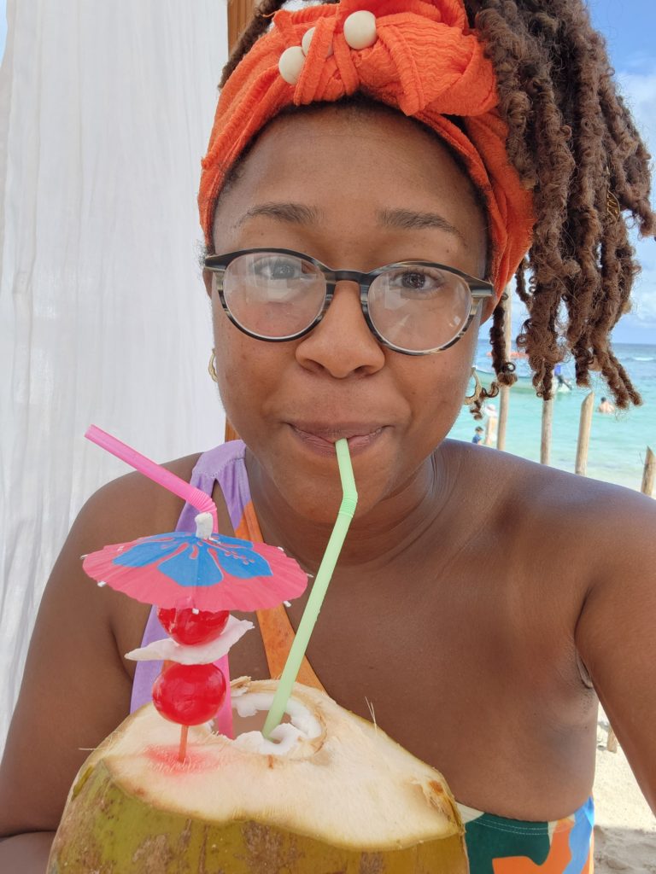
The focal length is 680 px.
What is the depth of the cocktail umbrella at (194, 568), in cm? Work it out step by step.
Edges: (85, 573), (306, 573)
Real span ≈ 6.3 cm
Span in the image = 306 − 85 = 221 px
Distance from the camera = focal length × real span / span in the image = 680 × 6.3 / 221 = 19.4 cm
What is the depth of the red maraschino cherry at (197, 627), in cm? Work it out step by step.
Edges: (157, 616), (227, 621)
Real span ≈ 2.1 cm
Span in the image = √((227 − 157)² + (621 − 616)²) = 70 px
Distance from the camera = focal length × real span / span in the image = 680 × 2.1 / 70 = 20.4 cm
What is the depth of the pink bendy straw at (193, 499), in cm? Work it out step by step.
Edges: (93, 426), (231, 735)
Real span ≈ 12.4 cm
Span in the image = √((231 − 93)² + (735 − 426)²) = 338 px
Distance from the camera = focal length × real span / span in the image = 680 × 12.4 / 338 = 24.9 cm
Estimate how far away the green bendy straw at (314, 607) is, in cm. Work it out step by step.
Edges: (344, 439), (268, 738)
Real span ≈ 9.7 cm
Span in the image = √((344 − 268)² + (738 − 439)²) = 309 px
Distance from the camera = focal length × real span / span in the image = 680 × 9.7 / 309 = 21.3 cm
